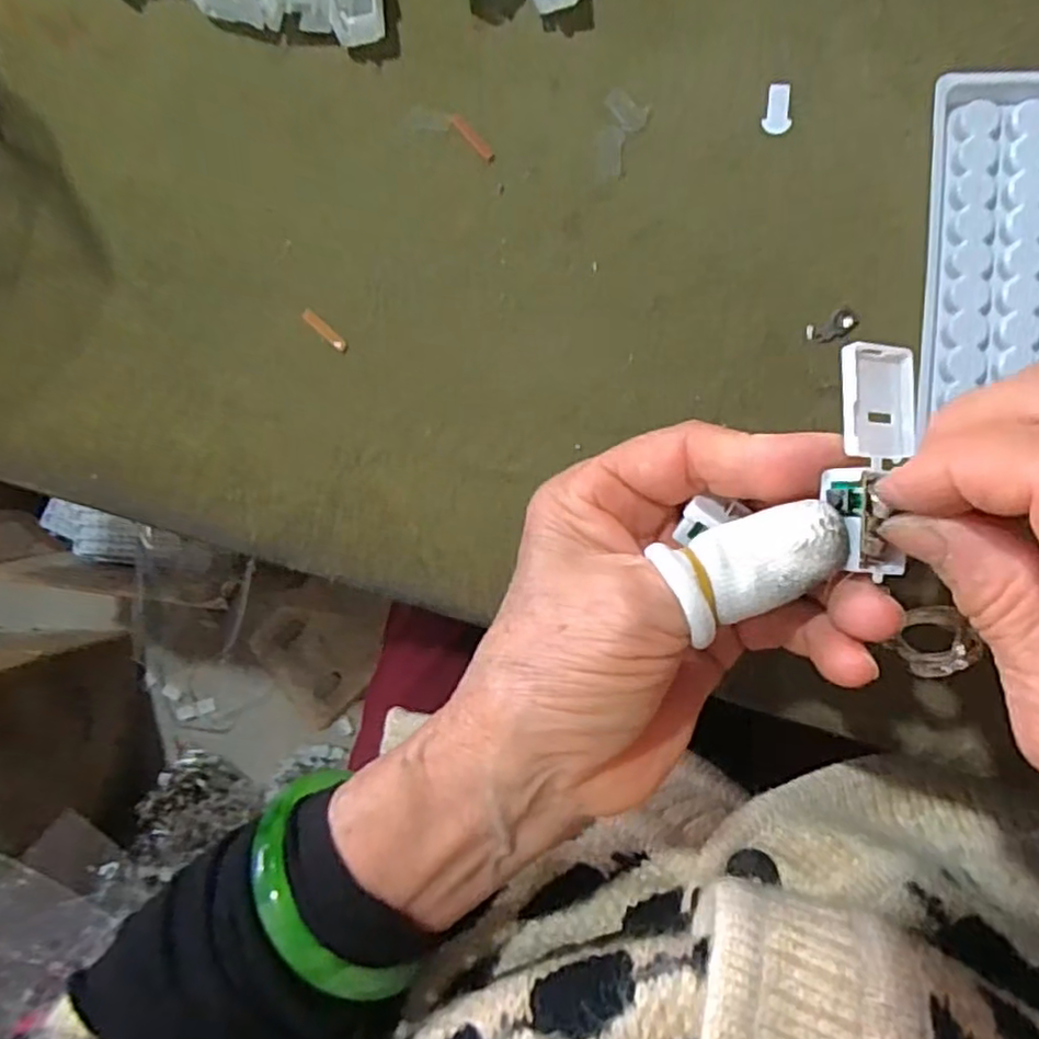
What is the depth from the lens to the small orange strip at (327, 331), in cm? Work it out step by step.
Edge pixels: (303, 311), (346, 351)
Real span parallel to the image plane ≈ 2.2 cm
Span in the image = √((346 − 303)² + (351 − 311)²) = 59 px
Focal length ≈ 720 px
Distance = focal length × real span ÷ span in the image = 720 × 2.2 ÷ 59 = 26.8 cm
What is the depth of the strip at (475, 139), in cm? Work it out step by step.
Edge pixels: (451, 116), (493, 161)
Real span parallel to the image plane ≈ 2.3 cm
Span in the image = √((493 − 451)² + (161 − 116)²) = 62 px
Distance = focal length × real span ÷ span in the image = 720 × 2.3 ÷ 62 = 26.7 cm
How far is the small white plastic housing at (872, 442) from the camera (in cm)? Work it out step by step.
Edge pixels: (878, 344), (859, 575)
Real span parallel to the image plane ≈ 5.6 cm
Span in the image = √((878 − 859)² + (575 − 344)²) = 232 px
Distance = focal length × real span ÷ span in the image = 720 × 5.6 ÷ 232 = 17.4 cm
